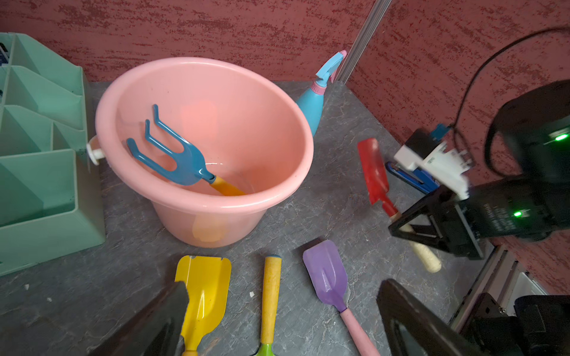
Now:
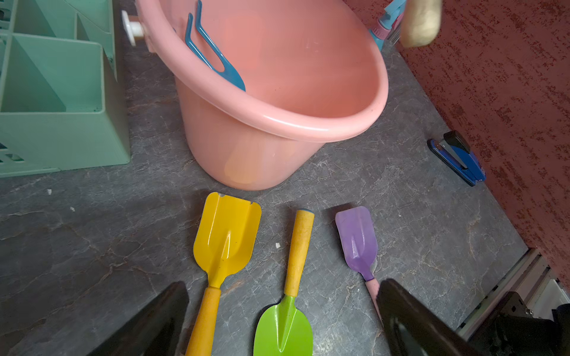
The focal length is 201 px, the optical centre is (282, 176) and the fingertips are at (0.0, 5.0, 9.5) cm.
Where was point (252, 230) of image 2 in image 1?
[224, 285]
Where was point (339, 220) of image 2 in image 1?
[308, 258]
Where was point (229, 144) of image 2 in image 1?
[189, 218]
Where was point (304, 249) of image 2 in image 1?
[275, 294]
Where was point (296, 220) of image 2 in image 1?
[265, 267]
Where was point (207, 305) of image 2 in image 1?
out of view
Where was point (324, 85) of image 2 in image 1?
[272, 146]
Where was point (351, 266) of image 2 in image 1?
[324, 300]
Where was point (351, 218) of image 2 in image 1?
[319, 253]
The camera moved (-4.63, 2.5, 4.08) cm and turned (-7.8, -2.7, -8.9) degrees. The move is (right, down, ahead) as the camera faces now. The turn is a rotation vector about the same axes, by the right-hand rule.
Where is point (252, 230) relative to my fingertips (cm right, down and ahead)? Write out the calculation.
Match in image 1: (224, 285)
Lens distortion: small
Corrected for the turn = (224, 285) rotated by (7.8, 2.7, 8.9) degrees = (224, 242)
Disparity in x = 224 - 252 = -28 px
Pixels from centre = 224 - 282 = -58 px
Depth = (focal length · move right - pixels from centre · move ahead) / disparity = (201 · (-4.63) - (-58) · 4.08) / (-28) = (-930.63 - (-236.64)) / (-28) = -693.99 / (-28) = 24.8 cm
Right of the camera ≈ -3.8 cm
Down from the camera ≈ 6.2 cm
From the fingertips = (right, down, depth) - fingertips = (-3.8, 6.2, 24.8) - (0.0, 5.0, 9.5) = (-3.8, 1.2, 15.3) cm
Would closing now pinch that exact spot? no
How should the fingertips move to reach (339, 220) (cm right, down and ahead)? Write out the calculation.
Match in image 1: (308, 258)
Lens distortion: small
Corrected for the turn = (308, 258) rotated by (7.8, 2.7, 8.9) degrees = (306, 232)
Disparity in x = 306 - 339 = -33 px
Pixels from centre = 306 - 282 = 24 px
Depth = (focal length · move right - pixels from centre · move ahead) / disparity = (201 · (-4.63) - 24 · 4.08) / (-33) = (-930.63 - 97.92) / (-33) = -1028.55 / (-33) = 31.2 cm
Right of the camera ≈ 8.9 cm
Down from the camera ≈ 6.5 cm
From the fingertips = (right, down, depth) - fingertips = (8.9, 6.5, 31.2) - (0.0, 5.0, 9.5) = (8.9, 1.5, 21.7) cm
Would closing now pinch that exact spot? no
